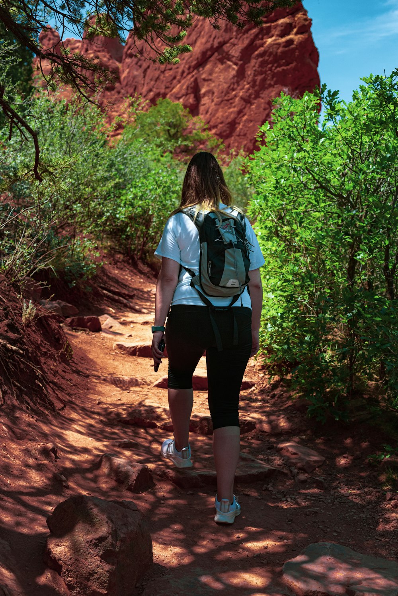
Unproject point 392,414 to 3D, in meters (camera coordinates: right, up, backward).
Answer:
(1.49, -0.90, -4.09)

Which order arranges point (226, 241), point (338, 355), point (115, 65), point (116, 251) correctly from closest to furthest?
point (226, 241)
point (338, 355)
point (116, 251)
point (115, 65)

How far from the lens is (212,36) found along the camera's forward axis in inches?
1358

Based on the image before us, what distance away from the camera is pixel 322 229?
4.61m

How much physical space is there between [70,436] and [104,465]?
1.86 ft

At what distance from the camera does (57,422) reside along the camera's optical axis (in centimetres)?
391

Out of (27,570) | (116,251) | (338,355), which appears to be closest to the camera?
(27,570)

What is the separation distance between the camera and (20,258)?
571 cm

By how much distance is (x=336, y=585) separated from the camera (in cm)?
225

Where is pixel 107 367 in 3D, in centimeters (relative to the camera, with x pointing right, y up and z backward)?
(-103, -78, -597)

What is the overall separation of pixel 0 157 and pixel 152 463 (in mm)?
4051

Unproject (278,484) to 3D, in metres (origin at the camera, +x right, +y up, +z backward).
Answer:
(0.53, -1.26, -3.56)

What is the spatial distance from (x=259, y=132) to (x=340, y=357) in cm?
250

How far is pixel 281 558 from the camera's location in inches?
102

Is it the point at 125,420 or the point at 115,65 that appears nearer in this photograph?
the point at 125,420

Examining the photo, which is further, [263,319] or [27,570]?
[263,319]

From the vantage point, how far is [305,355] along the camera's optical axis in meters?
4.62

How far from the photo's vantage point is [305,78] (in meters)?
32.8

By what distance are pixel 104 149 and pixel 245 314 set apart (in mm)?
8156

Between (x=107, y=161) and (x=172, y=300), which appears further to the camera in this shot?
(x=107, y=161)

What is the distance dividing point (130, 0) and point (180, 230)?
1993mm

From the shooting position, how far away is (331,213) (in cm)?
455

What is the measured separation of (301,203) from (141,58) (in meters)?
35.2
